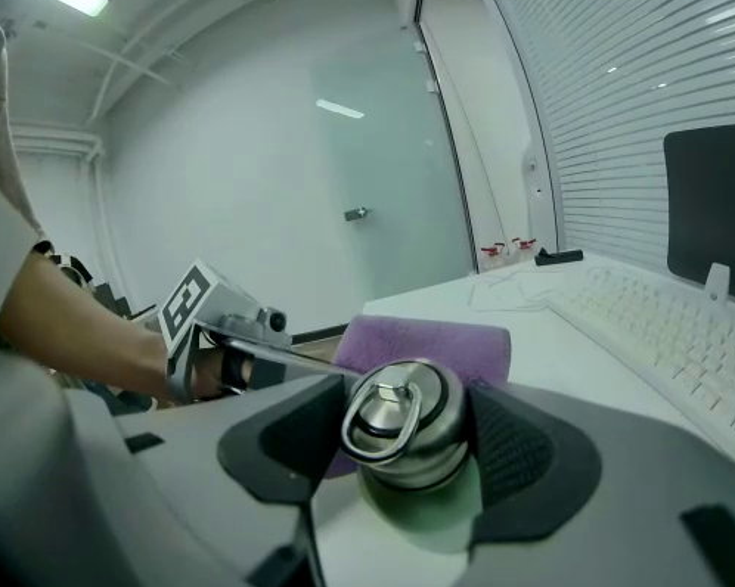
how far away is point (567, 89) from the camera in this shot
0.27 m.
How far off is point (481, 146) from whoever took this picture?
1.45 m.
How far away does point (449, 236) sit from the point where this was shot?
1.55 m.
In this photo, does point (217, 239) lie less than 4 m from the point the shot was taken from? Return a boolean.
True
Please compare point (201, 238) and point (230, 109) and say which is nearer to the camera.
Point (230, 109).
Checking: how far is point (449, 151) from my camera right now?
1.31 m.
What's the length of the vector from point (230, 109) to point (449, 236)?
2.20 m.
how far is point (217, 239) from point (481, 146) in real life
2.50 m.
